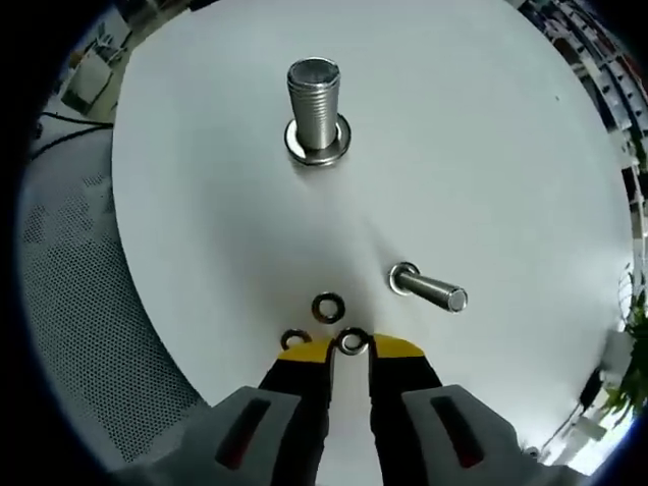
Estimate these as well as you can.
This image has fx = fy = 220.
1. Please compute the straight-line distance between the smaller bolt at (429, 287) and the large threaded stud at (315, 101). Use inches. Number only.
3.4
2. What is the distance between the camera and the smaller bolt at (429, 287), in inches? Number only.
3.2
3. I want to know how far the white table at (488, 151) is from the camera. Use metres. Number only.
0.123
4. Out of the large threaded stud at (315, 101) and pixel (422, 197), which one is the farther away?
pixel (422, 197)
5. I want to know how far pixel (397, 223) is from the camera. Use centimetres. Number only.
12.3
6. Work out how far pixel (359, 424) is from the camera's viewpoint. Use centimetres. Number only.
12.1
